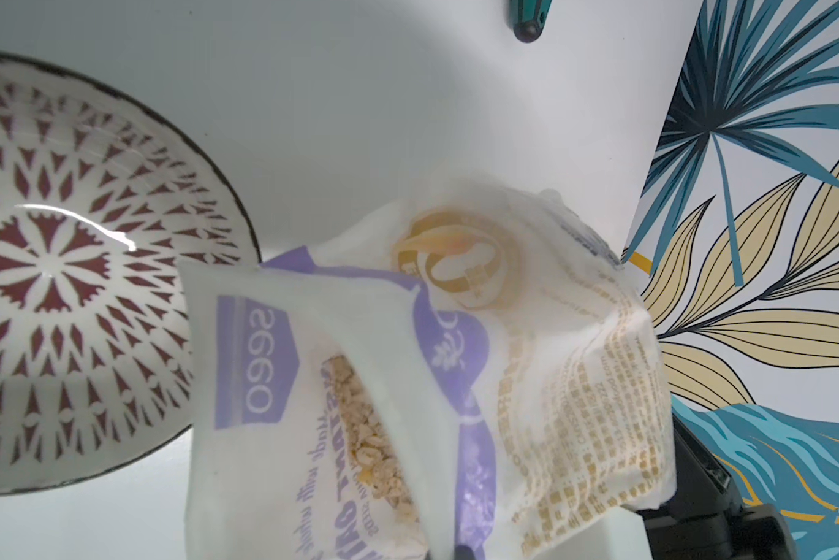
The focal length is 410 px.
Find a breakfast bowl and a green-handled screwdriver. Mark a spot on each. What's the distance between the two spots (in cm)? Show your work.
Breakfast bowl: at (18, 268), depth ≈ 14.1 cm
Green-handled screwdriver: at (525, 0), depth ≈ 26.6 cm
Gap across the image ≈ 26.8 cm
Depth gap = 26.6 - 14.1 = 12.5 cm
Distance = √(gap across the image² + depth gap²) = √(26.8² + 12.5²) = 29.6 cm
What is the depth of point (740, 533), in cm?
16.9
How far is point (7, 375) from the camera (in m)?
0.14
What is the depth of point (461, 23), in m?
0.26
